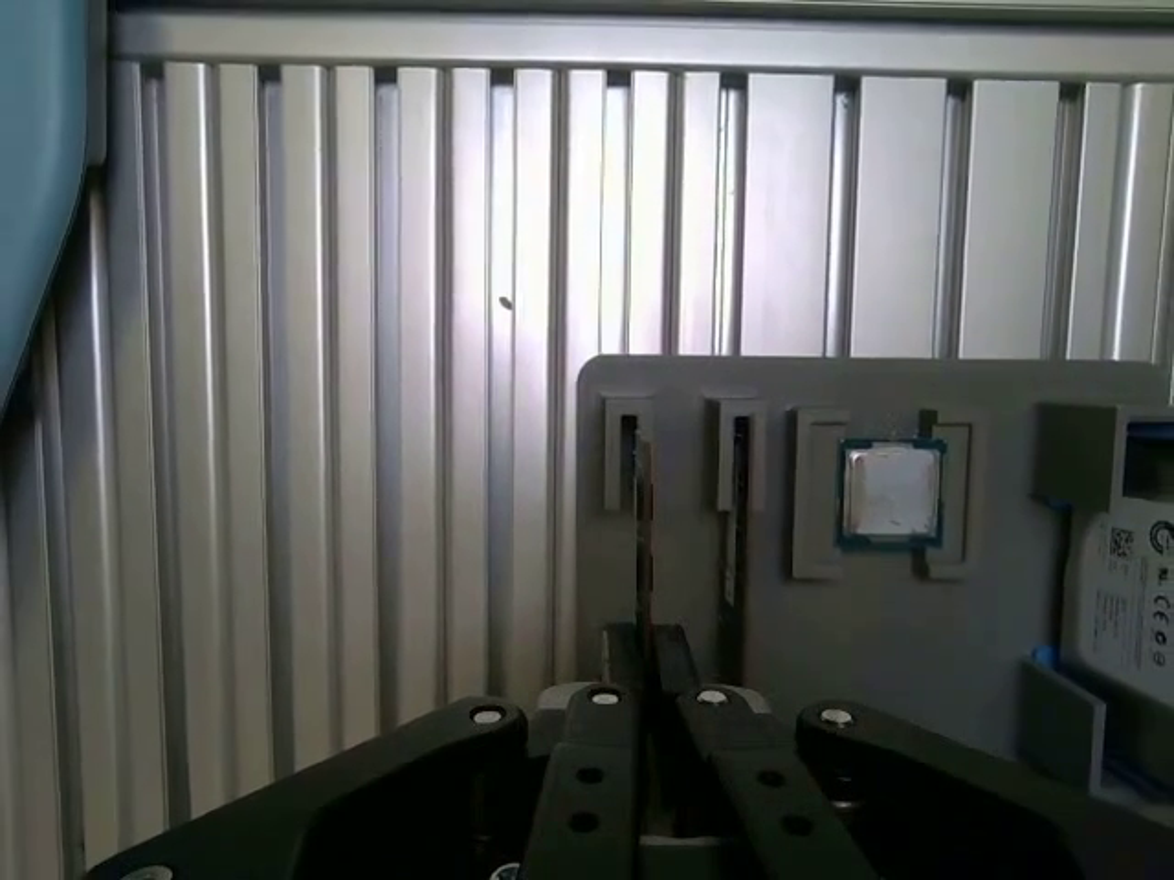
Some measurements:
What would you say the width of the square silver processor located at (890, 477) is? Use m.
Approximately 0.032 m.

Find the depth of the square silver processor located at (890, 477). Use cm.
Approximately 24.1 cm.

